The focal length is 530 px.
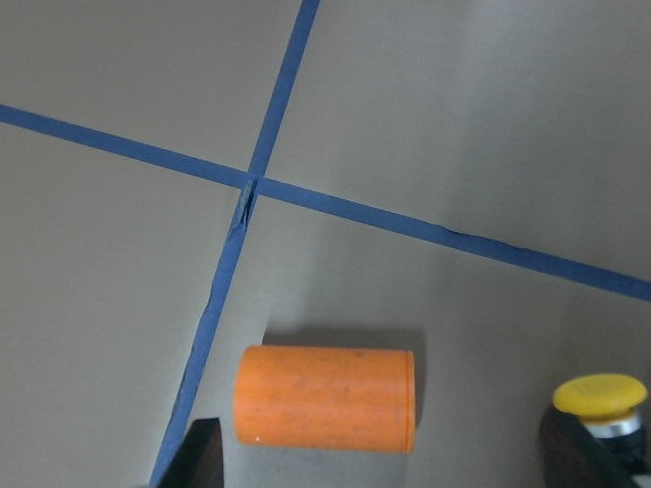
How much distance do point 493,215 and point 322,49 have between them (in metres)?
0.13

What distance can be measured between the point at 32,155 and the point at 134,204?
0.07 metres

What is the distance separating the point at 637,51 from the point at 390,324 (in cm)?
19.4

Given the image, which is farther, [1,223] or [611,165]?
[1,223]

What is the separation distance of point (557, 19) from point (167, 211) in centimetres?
23.5

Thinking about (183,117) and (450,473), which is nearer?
(450,473)

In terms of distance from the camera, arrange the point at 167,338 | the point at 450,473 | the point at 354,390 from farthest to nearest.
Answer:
1. the point at 167,338
2. the point at 450,473
3. the point at 354,390

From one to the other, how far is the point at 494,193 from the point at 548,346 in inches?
3.21

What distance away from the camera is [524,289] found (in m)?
0.27

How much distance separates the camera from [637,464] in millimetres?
222

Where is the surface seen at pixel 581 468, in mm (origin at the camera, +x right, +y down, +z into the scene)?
(59, 52, 121)

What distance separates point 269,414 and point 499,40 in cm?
22.5

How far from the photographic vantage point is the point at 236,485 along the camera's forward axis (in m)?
0.27

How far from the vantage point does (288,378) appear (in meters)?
0.24

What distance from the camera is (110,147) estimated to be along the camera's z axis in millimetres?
300

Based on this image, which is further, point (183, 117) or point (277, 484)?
point (183, 117)

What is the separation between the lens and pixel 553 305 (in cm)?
26.4

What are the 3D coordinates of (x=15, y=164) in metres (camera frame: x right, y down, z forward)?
(-0.178, -0.046, 0.306)

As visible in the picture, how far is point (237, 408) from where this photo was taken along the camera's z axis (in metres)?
0.24

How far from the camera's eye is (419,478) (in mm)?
263

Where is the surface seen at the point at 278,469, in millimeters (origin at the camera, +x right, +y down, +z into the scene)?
(-24, 115, 272)

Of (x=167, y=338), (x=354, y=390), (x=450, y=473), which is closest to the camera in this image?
(x=354, y=390)

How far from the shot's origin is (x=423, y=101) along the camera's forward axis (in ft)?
0.93
